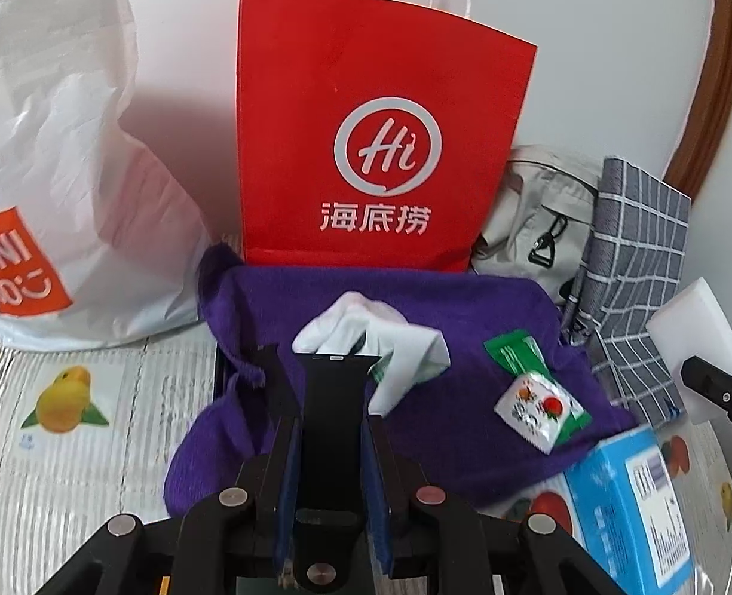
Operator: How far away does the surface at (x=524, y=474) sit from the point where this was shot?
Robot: Close to 22.3 cm.
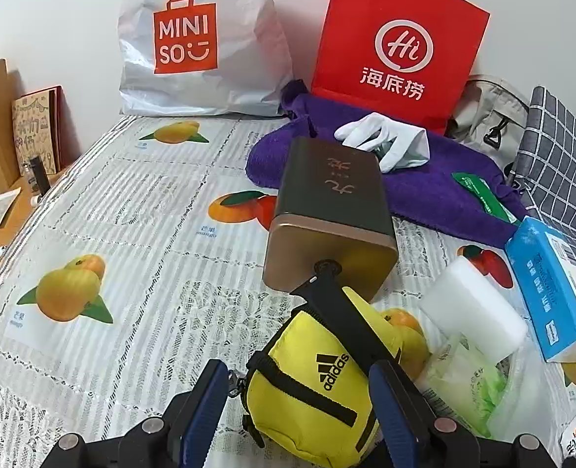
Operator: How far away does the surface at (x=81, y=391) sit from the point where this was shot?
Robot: Close to 13.2 cm.
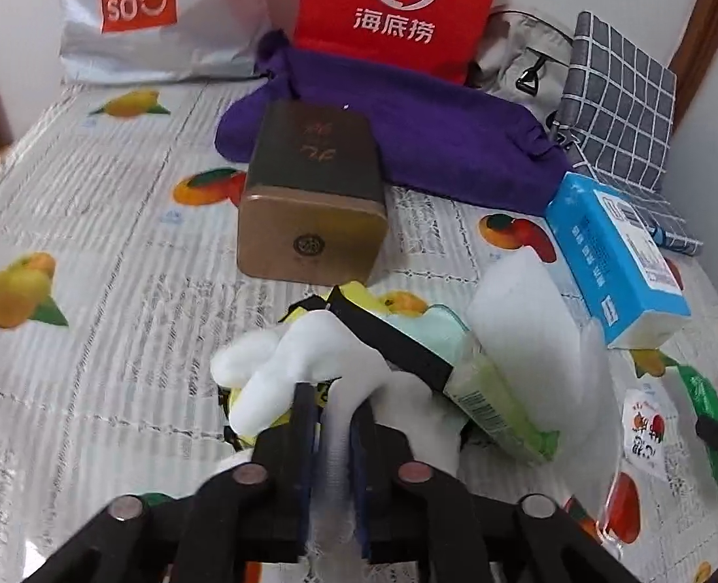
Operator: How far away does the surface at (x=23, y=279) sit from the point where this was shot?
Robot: Close to 18.8 cm.
